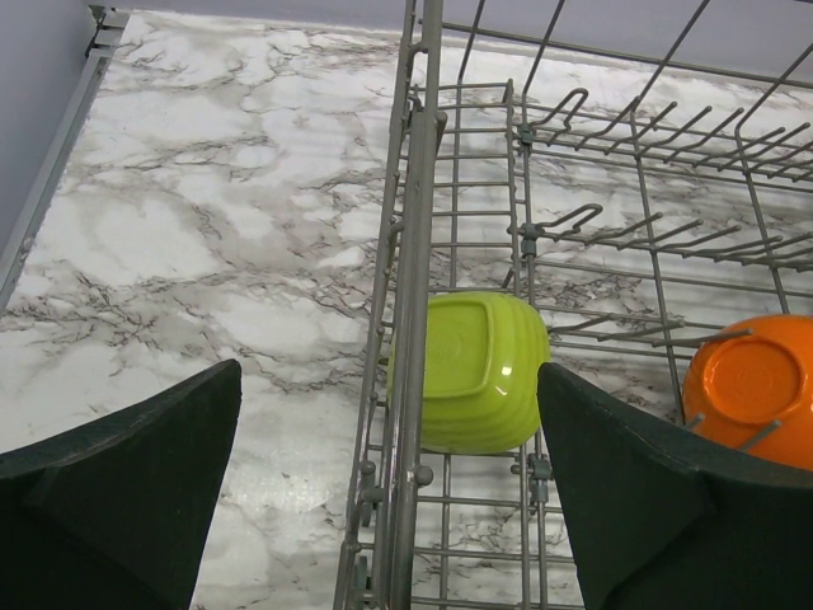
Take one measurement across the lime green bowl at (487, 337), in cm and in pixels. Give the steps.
Real span ≈ 9.2 cm
Edge pixels: (482, 453), (490, 293)
Apparent span = √((490 − 482)² + (453 − 293)²) = 160 px
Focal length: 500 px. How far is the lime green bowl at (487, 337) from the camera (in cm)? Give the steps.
Distance = focal length × real span ÷ apparent span = 500 × 9.2 ÷ 160 = 28.8 cm
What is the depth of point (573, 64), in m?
0.570
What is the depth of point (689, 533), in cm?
6.9
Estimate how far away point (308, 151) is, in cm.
46.5
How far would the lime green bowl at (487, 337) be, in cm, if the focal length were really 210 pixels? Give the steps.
Distance = focal length × real span ÷ apparent span = 210 × 9.2 ÷ 160 = 12.1 cm
